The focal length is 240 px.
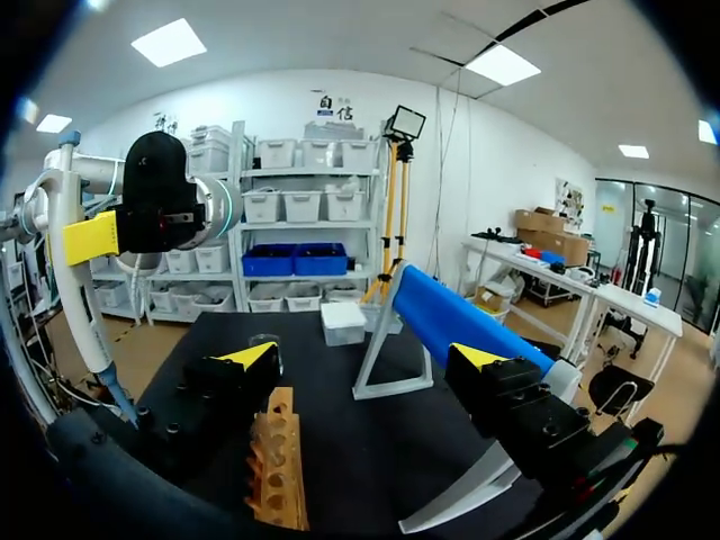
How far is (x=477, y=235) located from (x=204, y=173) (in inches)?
101.22

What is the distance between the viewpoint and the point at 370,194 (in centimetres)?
219.7

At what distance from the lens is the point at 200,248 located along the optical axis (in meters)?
1.655

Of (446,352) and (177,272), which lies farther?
(177,272)

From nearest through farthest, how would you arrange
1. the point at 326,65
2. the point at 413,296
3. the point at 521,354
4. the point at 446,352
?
the point at 521,354
the point at 446,352
the point at 413,296
the point at 326,65

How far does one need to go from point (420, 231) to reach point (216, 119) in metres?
2.575

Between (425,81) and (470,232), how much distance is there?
1.938m

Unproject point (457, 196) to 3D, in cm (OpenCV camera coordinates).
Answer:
(108.9, -78.6, 258.1)

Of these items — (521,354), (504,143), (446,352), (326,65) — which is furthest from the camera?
(504,143)

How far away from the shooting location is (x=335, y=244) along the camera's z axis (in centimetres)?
232.5

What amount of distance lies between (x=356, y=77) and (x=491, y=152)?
190.7 centimetres

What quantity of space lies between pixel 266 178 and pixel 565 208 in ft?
15.134

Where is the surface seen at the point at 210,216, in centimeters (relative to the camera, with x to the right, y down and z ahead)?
(-18.5, -5.6, 23.8)

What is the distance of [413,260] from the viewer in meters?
2.641

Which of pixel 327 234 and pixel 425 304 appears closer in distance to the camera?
pixel 425 304

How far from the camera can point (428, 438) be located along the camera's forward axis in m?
0.305

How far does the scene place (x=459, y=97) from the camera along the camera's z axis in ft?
7.443

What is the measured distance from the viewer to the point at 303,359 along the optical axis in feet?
1.705

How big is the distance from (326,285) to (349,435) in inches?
79.52

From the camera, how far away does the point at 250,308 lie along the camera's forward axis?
1.853 m

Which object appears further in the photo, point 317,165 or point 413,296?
point 317,165

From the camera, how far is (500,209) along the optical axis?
276.4 centimetres

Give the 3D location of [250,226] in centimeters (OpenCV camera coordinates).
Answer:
(-87.8, -27.8, 165.6)
